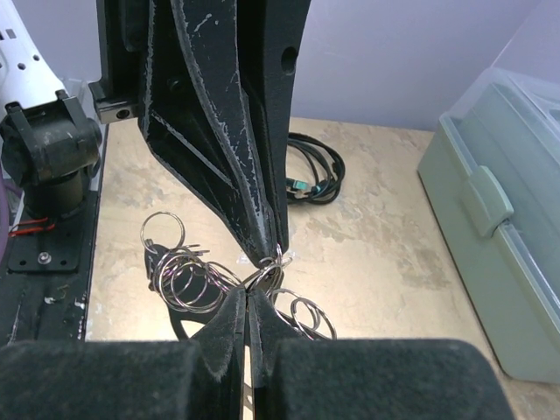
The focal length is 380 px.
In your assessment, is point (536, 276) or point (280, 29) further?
point (536, 276)

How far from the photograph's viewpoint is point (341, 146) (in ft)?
2.394

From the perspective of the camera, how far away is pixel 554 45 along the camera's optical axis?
69.7cm

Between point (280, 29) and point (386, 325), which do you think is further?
point (386, 325)

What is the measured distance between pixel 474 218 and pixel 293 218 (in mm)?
249

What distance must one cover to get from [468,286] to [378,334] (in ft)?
0.566

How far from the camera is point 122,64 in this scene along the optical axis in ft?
0.477

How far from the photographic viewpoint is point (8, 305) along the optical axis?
0.358 m

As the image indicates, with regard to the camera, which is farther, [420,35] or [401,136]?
[401,136]

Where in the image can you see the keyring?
[192,278]

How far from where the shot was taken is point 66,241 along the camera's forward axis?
42.1 cm

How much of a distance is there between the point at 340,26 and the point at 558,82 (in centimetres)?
38.8

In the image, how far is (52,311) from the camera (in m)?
0.370

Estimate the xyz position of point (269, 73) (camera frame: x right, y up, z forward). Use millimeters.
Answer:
(-4, 48, 134)

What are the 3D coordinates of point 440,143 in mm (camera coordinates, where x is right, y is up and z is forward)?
(268, 111, 658)

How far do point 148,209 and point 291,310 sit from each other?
0.753 feet

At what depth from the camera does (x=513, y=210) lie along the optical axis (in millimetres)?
484

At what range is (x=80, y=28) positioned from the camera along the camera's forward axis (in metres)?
0.588
